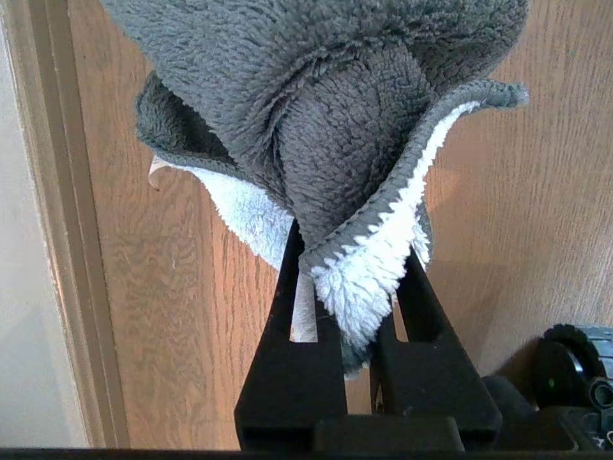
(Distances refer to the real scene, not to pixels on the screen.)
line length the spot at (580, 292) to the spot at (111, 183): 0.583 m
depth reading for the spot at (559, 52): 0.414 m
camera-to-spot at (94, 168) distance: 0.465 m
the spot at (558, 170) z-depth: 0.462 m
